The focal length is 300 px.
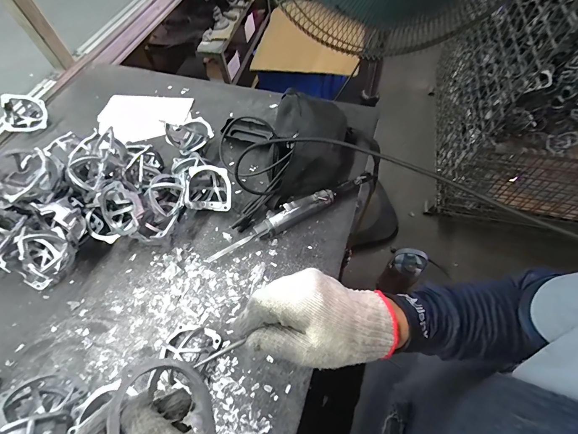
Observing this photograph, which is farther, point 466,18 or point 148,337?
point 466,18

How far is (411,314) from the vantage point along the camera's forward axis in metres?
0.31

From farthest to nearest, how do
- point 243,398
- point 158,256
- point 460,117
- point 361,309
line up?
point 460,117, point 158,256, point 243,398, point 361,309

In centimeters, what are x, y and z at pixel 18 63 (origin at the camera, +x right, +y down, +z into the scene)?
(-77.4, -43.9, 85.9)

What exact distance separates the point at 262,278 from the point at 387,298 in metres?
0.23

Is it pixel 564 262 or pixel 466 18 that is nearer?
pixel 564 262

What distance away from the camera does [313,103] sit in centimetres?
61.8

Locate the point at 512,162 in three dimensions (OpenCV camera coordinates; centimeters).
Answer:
(76.9, -18.6, 103.1)

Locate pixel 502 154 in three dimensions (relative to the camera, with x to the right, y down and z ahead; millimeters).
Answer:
(723, -212, 1017)

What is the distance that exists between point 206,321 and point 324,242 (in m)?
0.23

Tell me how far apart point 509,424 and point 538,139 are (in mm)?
1798

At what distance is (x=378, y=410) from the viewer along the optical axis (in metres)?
0.48

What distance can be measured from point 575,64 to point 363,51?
5.147 ft

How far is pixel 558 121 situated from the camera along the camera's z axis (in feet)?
4.96

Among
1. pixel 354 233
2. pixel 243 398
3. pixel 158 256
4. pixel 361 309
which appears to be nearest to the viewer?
pixel 361 309

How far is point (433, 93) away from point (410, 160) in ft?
1.80

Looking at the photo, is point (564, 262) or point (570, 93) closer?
point (564, 262)

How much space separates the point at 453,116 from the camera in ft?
5.21

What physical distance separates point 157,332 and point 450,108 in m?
1.80

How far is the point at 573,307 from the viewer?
0.864ft

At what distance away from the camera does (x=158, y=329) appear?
46.6 centimetres

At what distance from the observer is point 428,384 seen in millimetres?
423

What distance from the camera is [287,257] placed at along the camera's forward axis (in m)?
0.51
